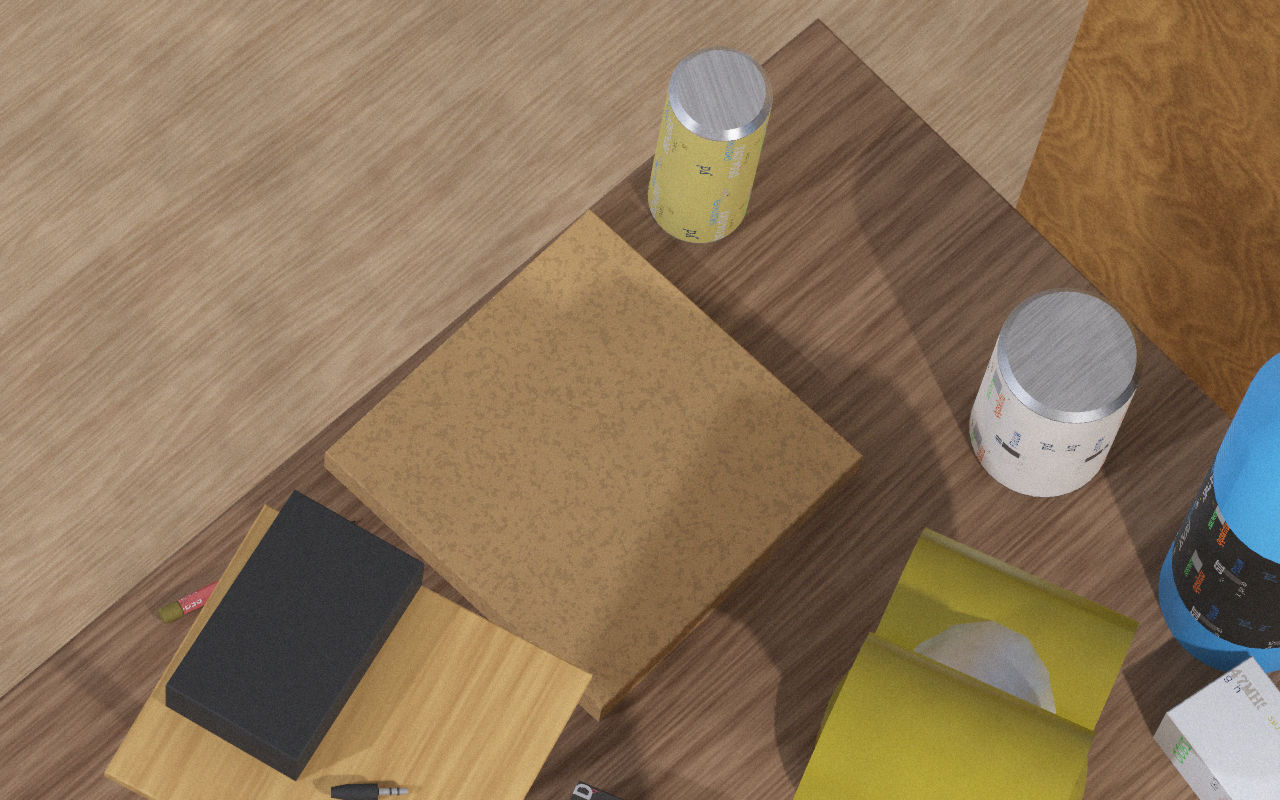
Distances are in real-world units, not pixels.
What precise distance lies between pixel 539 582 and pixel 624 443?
89 mm

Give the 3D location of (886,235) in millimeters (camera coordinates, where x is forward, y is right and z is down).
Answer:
(2782, 130, -87)

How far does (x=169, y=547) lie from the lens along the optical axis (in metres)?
3.49

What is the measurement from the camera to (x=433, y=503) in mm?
2681

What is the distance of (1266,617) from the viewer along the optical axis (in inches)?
103.37

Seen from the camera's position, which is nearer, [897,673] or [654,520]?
[897,673]

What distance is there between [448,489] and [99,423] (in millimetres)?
880

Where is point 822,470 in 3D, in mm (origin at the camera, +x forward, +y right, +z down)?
(2705, 94, 36)

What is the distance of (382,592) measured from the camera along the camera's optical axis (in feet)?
7.87

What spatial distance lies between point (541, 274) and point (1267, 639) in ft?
1.38

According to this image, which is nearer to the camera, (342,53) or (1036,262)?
(1036,262)

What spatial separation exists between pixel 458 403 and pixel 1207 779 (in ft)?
1.40

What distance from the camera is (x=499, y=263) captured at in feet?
11.79

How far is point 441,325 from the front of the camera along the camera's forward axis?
3571 mm

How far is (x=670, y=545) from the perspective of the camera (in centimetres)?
268.3

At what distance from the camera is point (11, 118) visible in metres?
3.60

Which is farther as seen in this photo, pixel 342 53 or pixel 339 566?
pixel 342 53
